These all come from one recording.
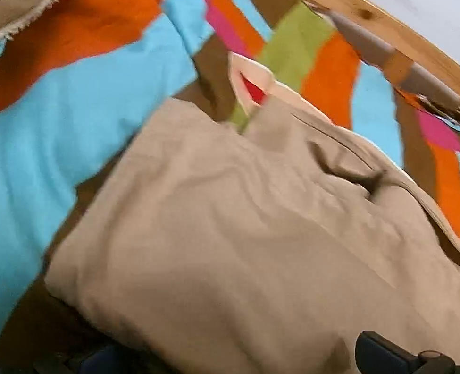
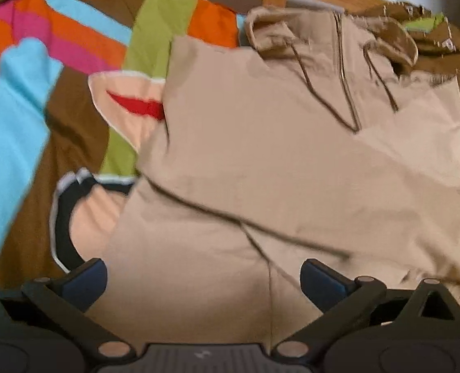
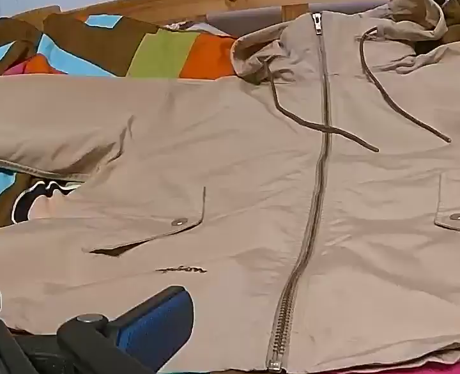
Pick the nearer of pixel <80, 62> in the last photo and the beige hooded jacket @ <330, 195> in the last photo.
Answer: The beige hooded jacket @ <330, 195> in the last photo.
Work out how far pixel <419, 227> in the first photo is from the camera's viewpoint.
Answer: 27.1 centimeters.
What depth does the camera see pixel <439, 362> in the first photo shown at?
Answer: 7.7 centimeters.
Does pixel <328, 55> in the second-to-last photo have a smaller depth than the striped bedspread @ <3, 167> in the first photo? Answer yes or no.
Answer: No.
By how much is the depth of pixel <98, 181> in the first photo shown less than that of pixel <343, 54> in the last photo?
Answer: 43.6 centimeters.
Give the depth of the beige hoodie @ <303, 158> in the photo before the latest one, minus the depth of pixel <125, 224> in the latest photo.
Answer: -11.9 centimeters.
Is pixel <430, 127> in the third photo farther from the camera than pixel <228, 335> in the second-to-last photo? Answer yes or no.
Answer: Yes.
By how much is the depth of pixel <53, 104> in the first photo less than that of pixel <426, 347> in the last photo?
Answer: 5.9 centimeters.
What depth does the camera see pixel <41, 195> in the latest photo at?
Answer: 49.6 centimeters.
